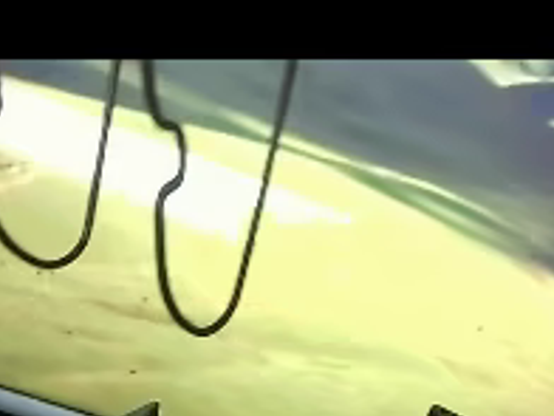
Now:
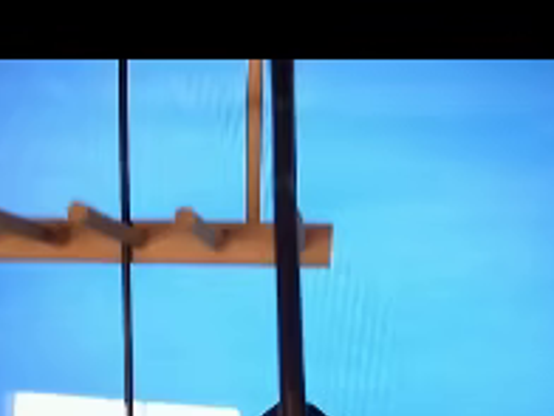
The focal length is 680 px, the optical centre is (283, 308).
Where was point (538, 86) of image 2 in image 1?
out of view
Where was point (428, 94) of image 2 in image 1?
out of view
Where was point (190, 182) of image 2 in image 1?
out of view
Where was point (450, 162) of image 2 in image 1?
out of view
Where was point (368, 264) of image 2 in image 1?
out of view
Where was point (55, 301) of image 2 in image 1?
out of view
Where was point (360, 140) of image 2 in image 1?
out of view
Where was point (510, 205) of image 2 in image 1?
out of view
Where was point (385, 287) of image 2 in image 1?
out of view
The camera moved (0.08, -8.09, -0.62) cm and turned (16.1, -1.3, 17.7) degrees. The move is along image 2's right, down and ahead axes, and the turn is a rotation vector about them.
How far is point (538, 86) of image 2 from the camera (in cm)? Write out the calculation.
In image 1: out of view, so can't triangulate
Depth by eye ≈ 33.2 cm
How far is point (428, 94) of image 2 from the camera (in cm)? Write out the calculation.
In image 1: out of view, so can't triangulate
Depth by eye ≈ 33.2 cm
